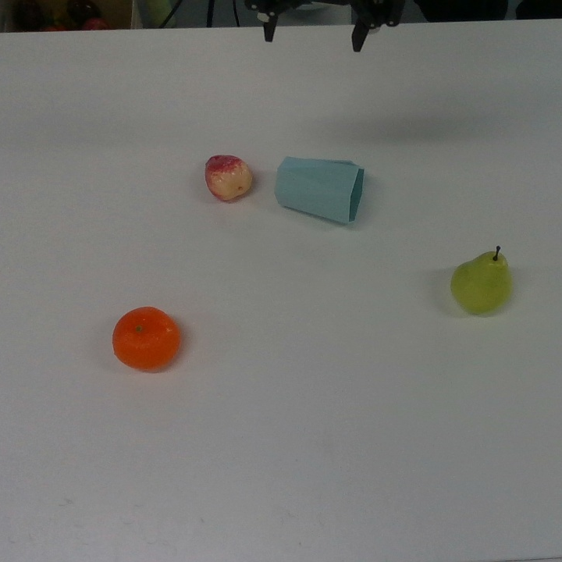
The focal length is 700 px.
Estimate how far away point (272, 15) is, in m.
0.666
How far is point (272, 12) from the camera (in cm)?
66.1
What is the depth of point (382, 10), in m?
0.690
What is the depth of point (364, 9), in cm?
66.4
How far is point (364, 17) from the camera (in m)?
0.681
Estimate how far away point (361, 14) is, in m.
0.669
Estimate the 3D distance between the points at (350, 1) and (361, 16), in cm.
2.3
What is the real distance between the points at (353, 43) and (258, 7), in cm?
11.4
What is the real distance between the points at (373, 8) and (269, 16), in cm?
10.5
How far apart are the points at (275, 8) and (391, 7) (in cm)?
11.1
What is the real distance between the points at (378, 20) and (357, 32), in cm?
3.0
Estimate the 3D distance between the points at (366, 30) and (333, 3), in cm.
5.0
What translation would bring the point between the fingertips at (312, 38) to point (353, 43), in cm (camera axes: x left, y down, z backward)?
-4.3, 0.3, -0.6
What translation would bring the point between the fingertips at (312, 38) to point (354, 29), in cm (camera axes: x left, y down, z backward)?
-4.4, -1.1, -0.3
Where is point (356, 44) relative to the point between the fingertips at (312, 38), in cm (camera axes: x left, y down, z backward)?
-4.5, 0.6, 0.2
